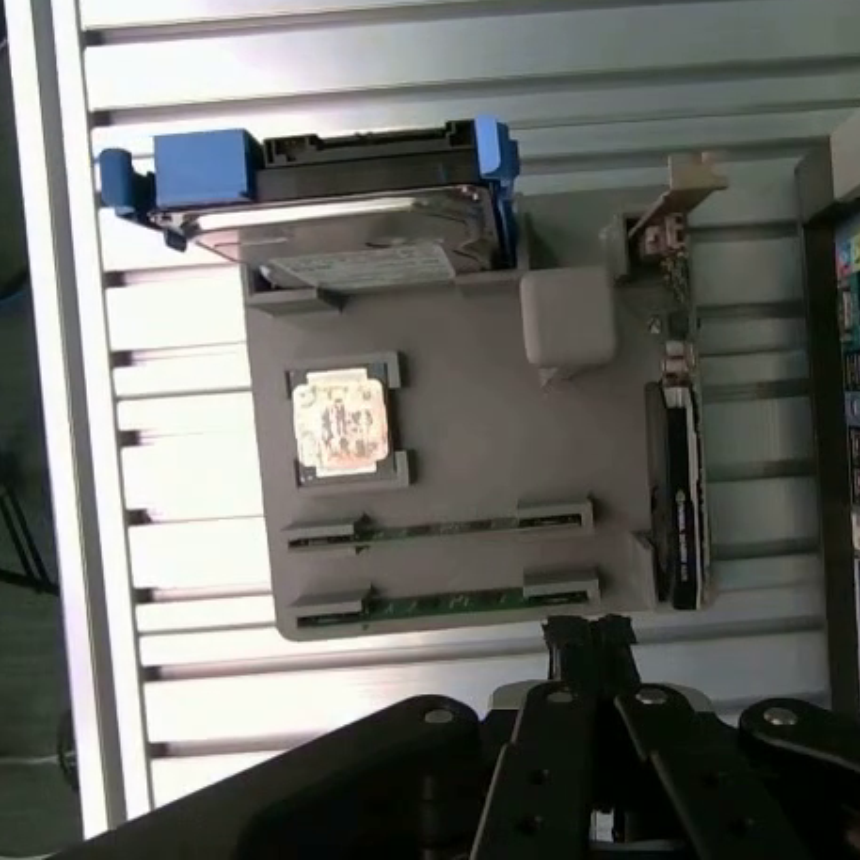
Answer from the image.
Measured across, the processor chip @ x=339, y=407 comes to 43 millimeters.
